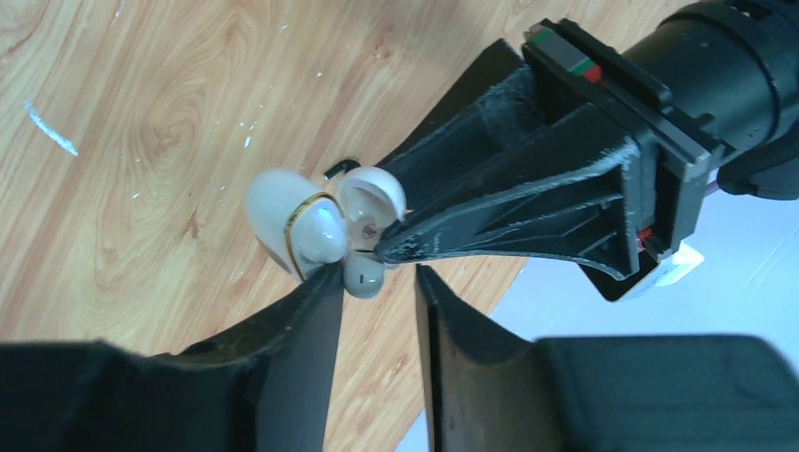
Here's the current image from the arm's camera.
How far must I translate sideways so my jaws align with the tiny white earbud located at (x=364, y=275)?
left 0.2 in
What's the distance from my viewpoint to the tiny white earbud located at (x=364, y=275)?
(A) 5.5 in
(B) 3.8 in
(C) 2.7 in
A
